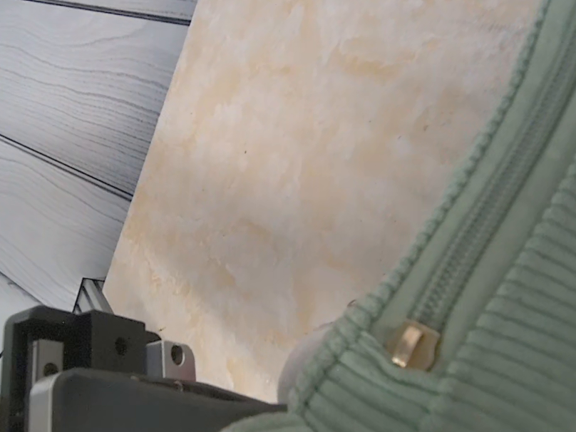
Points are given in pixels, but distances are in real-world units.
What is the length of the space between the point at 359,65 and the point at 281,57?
0.316ft

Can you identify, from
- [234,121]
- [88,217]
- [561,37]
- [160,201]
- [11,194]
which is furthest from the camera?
[88,217]

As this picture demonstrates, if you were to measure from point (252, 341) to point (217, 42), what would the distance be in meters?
0.310

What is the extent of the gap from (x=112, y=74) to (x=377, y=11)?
0.377 metres

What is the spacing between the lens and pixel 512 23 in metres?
0.285

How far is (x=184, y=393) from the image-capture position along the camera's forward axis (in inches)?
4.82

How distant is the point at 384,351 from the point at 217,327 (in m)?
0.347

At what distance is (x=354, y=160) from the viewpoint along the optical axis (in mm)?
348

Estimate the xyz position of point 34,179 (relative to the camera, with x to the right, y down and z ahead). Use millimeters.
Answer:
(-336, -43, 609)

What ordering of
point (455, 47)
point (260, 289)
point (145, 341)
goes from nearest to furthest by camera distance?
point (145, 341), point (455, 47), point (260, 289)

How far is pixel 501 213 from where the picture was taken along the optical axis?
10.0 centimetres

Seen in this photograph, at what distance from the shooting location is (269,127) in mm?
430

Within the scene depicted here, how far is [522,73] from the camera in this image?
11.2cm

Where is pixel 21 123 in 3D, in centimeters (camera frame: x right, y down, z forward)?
(-33.6, -10.6, 58.3)

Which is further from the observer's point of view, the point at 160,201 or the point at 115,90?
the point at 115,90

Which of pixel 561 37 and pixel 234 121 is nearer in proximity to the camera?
pixel 561 37

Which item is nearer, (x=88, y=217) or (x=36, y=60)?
(x=36, y=60)

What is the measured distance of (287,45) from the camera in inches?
17.14

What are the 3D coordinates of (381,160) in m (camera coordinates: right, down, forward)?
(0.060, -0.032, 0.330)

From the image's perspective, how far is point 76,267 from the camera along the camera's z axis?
675 mm

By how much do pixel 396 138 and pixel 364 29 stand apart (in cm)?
9.2

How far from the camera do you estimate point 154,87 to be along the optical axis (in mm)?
633

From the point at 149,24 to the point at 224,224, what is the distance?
29.9 centimetres
